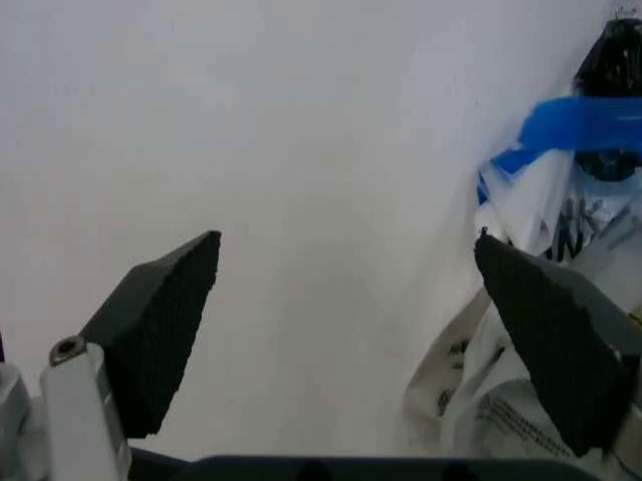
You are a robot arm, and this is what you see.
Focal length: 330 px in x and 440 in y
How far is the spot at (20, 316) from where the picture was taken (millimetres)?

502 millimetres

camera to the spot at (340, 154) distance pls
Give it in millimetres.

409 millimetres

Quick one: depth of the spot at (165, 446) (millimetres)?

538 millimetres

